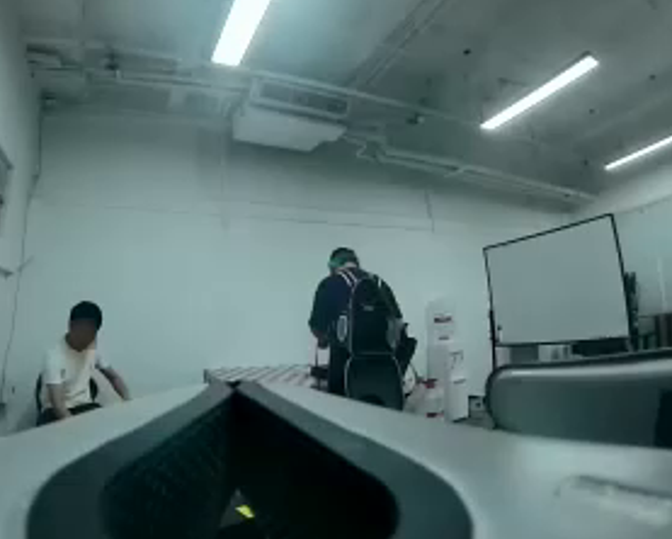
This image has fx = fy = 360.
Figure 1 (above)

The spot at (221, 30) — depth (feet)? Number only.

5.8

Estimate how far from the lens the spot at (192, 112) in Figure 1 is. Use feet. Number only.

10.1

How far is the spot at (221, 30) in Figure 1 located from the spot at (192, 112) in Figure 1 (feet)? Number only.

5.0

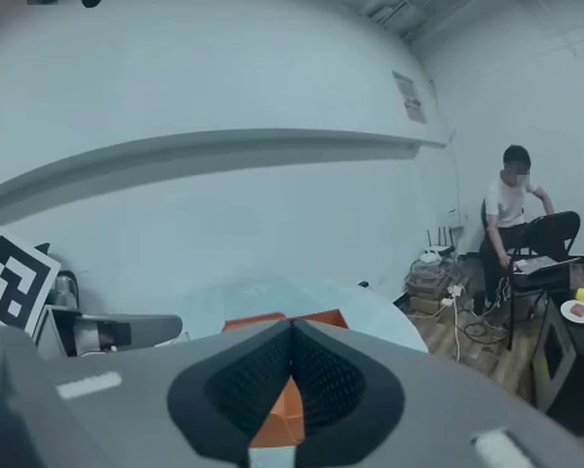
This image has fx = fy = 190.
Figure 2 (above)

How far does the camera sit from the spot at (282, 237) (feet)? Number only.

3.6

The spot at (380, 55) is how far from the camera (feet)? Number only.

4.4

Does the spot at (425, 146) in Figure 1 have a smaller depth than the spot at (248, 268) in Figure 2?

No

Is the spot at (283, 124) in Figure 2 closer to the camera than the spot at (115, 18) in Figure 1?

Yes

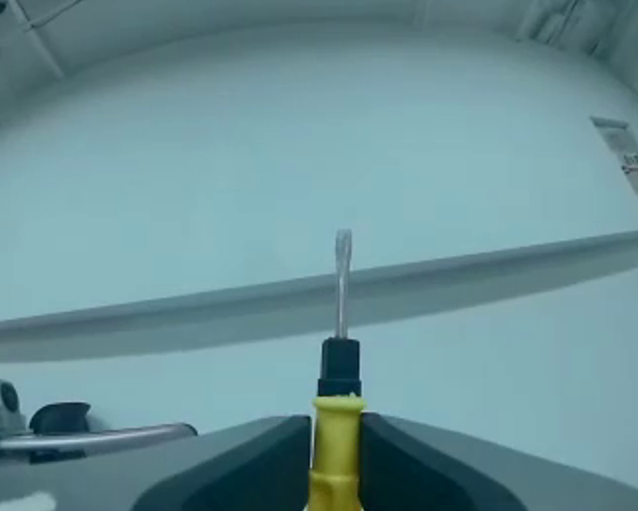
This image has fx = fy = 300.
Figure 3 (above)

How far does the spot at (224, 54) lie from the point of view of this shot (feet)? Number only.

4.7

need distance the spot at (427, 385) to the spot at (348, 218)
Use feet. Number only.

2.1

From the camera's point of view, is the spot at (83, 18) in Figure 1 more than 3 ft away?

Yes

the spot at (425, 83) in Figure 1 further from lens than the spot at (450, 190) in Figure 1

No

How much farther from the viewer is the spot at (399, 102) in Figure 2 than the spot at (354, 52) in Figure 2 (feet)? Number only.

0.7

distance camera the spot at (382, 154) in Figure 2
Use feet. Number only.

4.8

